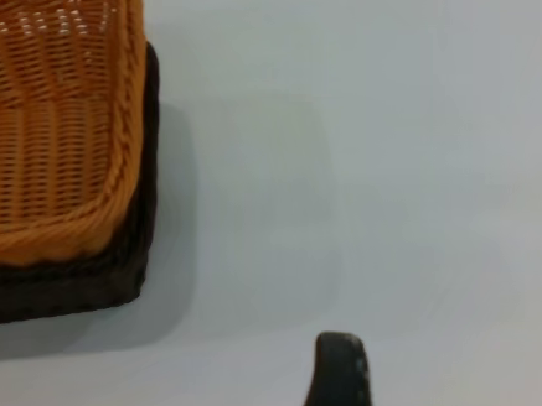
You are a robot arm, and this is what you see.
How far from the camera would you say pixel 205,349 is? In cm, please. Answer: 49.2 centimetres.
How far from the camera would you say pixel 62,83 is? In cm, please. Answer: 53.5 centimetres.
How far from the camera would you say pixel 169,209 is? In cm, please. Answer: 54.6 centimetres.
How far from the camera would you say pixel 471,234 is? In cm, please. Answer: 52.1 centimetres.
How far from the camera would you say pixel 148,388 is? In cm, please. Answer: 48.1 centimetres.
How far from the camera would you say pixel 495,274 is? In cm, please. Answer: 50.5 centimetres.
